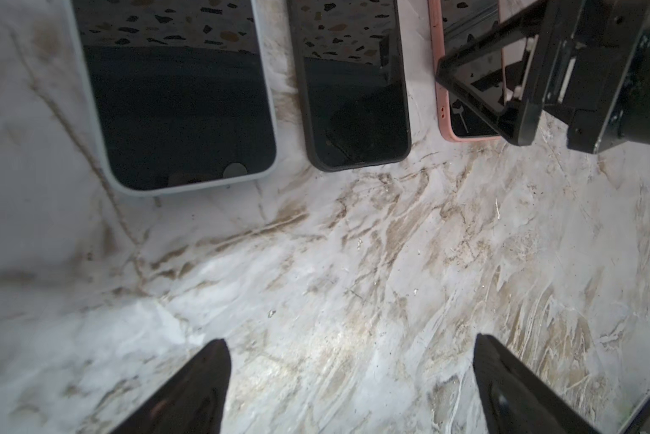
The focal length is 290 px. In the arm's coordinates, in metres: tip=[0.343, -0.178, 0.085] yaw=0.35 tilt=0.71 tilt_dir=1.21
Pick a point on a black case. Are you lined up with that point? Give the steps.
Black case: pixel (348, 58)
Going straight down, the gripper lands at: (283, 296)
Gap right in the image ≈ 0.033 m
Gap up in the image ≈ 0.129 m
Image right, in the arm's axes = (cos(yaw), sin(yaw)) = (cos(0.35), sin(0.35)) = (0.939, 0.343)
Image up, in the arm's axes = (-sin(yaw), cos(yaw)) = (-0.343, 0.939)
Move = gap right · image right + gap up · image up = 0.033 · (0.939, 0.343) + 0.129 · (-0.343, 0.939) = (-0.013, 0.132) m
New position = tip + move = (0.343, -0.178) + (-0.013, 0.132) = (0.330, -0.046) m
Length of the move = √((-0.013)² + 0.132²) = 0.133 m
Lined up (within 0.02 m)? 0.133 ≥ 0.02, so no
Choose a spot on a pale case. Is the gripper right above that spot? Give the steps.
Pale case: pixel (173, 58)
Going straight down, the gripper lands at: (283, 296)
Gap right in the image ≈ -0.054 m
Gap up in the image ≈ 0.110 m
Image right, in the arm's axes = (cos(yaw), sin(yaw)) = (cos(0.35), sin(0.35)) = (0.939, 0.343)
Image up, in the arm's axes = (-sin(yaw), cos(yaw)) = (-0.343, 0.939)
Move = gap right · image right + gap up · image up = -0.054 · (0.939, 0.343) + 0.110 · (-0.343, 0.939) = (-0.088, 0.085) m
New position = tip + move = (0.343, -0.178) + (-0.088, 0.085) = (0.255, -0.093) m
Length of the move = √((-0.088)² + 0.085²) = 0.122 m
Lined up (within 0.02 m)? 0.122 ≥ 0.02, so no
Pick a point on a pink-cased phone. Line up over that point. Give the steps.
Pink-cased phone: pixel (466, 14)
Going straight down, the gripper lands at: (283, 296)
Gap right in the image ≈ 0.142 m
Gap up in the image ≈ 0.190 m
Image right, in the arm's axes = (cos(yaw), sin(yaw)) = (cos(0.35), sin(0.35)) = (0.939, 0.343)
Image up, in the arm's axes = (-sin(yaw), cos(yaw)) = (-0.343, 0.939)
Move = gap right · image right + gap up · image up = 0.142 · (0.939, 0.343) + 0.190 · (-0.343, 0.939) = (0.068, 0.227) m
New position = tip + move = (0.343, -0.178) + (0.068, 0.227) = (0.411, 0.049) m
Length of the move = √(0.068² + 0.227²) = 0.237 m
Already lined up (within 0.02 m)? 0.237 ≥ 0.02, so no
